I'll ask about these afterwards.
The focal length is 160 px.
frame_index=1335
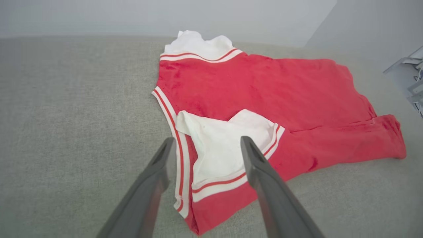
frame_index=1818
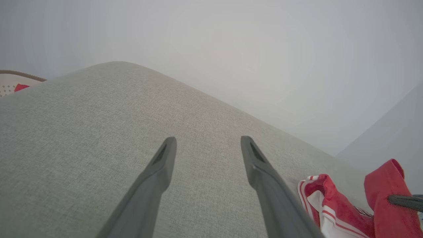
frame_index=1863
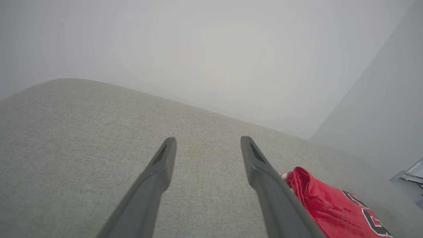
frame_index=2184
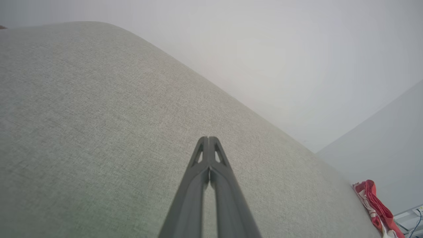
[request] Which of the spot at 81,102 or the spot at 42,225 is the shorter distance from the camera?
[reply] the spot at 42,225
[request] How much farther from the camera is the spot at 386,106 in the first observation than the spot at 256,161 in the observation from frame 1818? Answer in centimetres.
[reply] 27.4 cm
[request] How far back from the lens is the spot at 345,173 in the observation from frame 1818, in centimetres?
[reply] roughly 35.5 cm
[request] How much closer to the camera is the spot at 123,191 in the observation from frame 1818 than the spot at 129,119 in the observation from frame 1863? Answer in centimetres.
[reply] 11.4 cm
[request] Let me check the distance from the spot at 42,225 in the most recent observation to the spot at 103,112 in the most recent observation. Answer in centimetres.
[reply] roughly 11.5 cm
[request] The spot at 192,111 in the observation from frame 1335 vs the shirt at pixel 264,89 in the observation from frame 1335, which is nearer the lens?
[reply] the spot at 192,111 in the observation from frame 1335
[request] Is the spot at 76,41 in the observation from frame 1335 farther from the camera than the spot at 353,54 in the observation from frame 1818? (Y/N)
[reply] N
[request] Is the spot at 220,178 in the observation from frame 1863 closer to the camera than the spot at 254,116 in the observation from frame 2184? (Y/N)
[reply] Y
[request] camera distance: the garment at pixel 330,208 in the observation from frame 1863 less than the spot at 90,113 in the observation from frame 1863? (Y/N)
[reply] Y
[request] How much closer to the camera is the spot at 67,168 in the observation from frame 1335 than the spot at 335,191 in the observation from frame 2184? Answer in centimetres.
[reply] 15.4 cm
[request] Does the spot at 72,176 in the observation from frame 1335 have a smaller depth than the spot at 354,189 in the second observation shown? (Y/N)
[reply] Y
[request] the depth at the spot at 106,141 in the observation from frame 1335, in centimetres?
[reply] roughly 19.1 cm
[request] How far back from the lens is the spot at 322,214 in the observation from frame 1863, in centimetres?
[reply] roughly 19.1 cm
